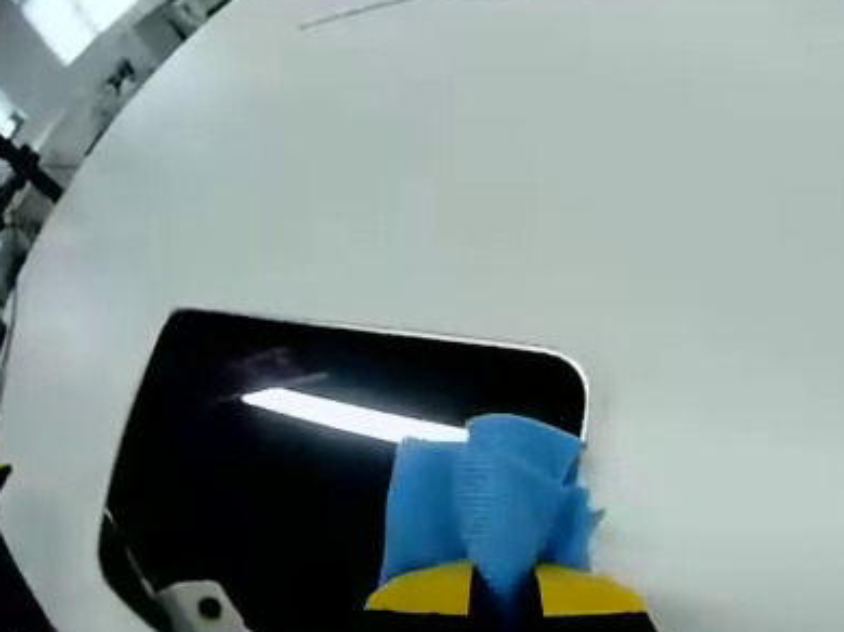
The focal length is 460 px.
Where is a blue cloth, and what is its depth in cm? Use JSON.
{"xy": [496, 501], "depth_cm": 10.7}
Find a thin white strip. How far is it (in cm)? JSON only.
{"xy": [377, 425], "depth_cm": 15.6}
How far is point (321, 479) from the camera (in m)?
0.153
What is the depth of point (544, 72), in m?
0.224
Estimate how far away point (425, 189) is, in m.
0.204
